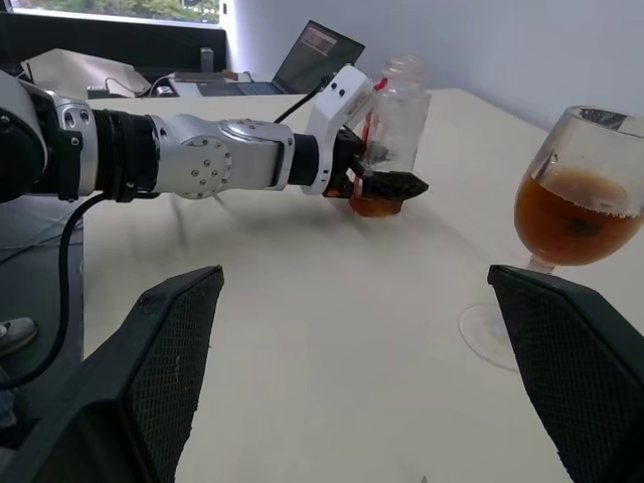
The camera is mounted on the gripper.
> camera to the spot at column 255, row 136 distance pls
Approximately 32.1 cm.
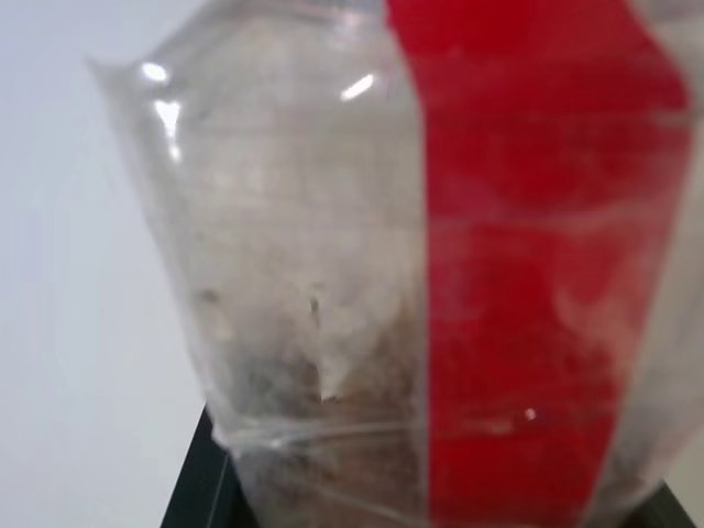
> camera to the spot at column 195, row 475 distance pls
Approximately 6.3 cm.
